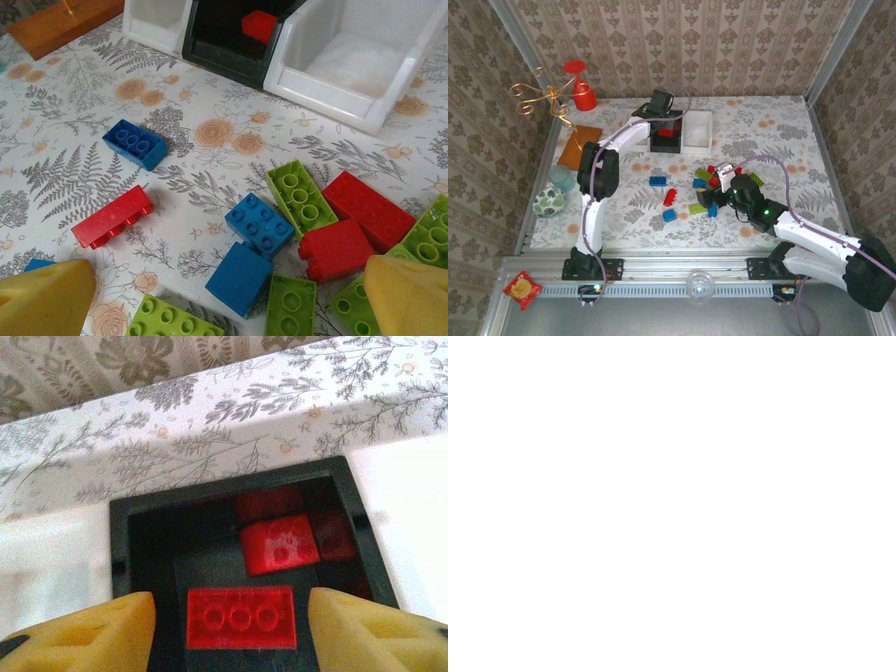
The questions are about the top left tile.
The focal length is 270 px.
To line the gripper up with the blue cube at (240, 278), it should move 0.9 cm right and 7.3 cm down.
In the pointing direction, the distance still to close between the jaws and the flat blue brick at (259, 223) is 10.8 cm.
Distance from the claw tips to the black bin at (231, 60) is estimated at 26.6 cm.
